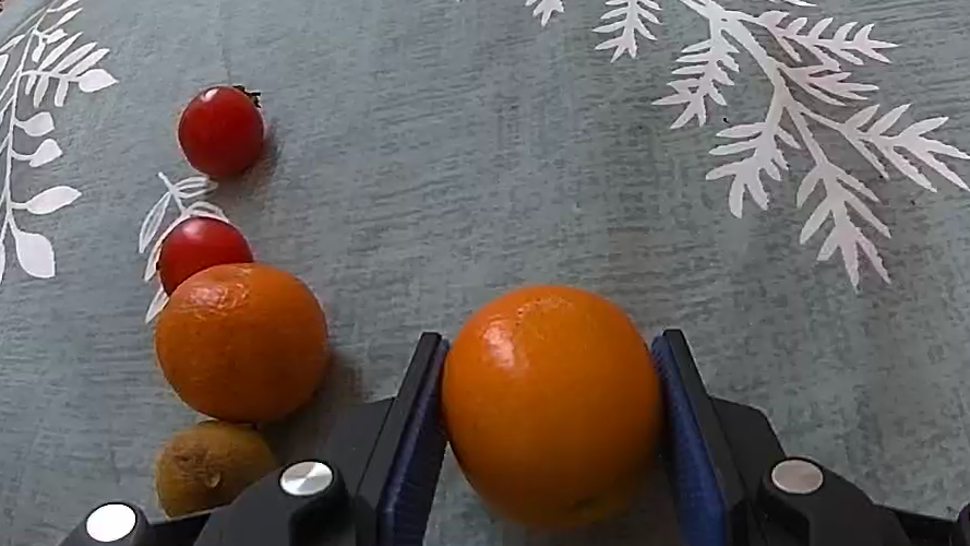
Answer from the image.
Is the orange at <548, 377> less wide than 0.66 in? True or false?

false

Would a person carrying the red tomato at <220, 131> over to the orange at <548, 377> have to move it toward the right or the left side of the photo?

right

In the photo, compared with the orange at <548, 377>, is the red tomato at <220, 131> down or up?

up

